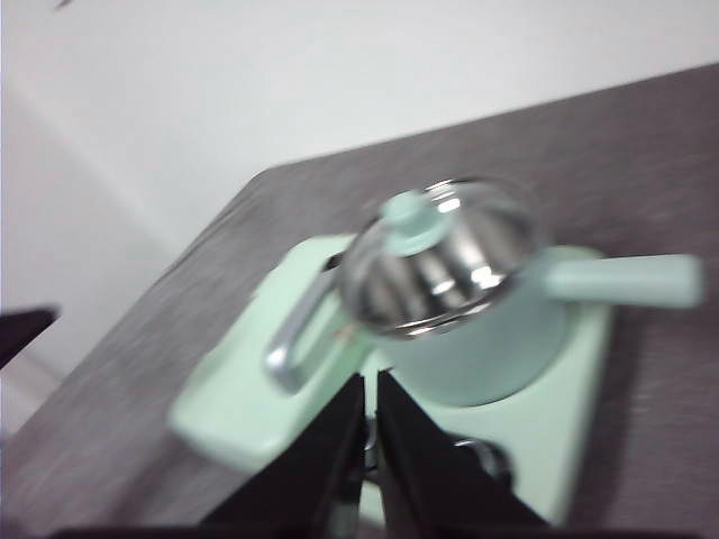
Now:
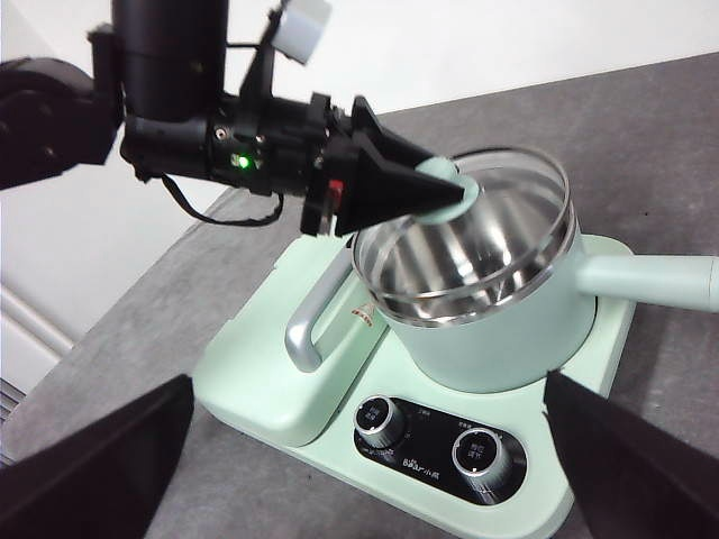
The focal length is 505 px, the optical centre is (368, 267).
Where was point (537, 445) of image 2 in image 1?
[522, 453]
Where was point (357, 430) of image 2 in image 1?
hidden
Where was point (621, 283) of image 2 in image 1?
[591, 286]
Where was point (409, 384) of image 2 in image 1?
hidden
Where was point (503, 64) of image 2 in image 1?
[471, 93]
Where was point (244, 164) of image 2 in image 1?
moved
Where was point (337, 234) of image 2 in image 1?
moved
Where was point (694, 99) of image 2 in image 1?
[654, 116]
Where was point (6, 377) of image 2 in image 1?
out of view
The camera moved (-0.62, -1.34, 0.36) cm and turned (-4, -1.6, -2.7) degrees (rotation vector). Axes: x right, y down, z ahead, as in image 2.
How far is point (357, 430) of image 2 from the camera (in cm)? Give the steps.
Match in image 1: hidden, so can't triangulate
Estimated depth ≈ 38.8 cm
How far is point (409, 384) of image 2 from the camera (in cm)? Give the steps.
Match in image 1: hidden, so can't triangulate
Estimated depth ≈ 40.4 cm
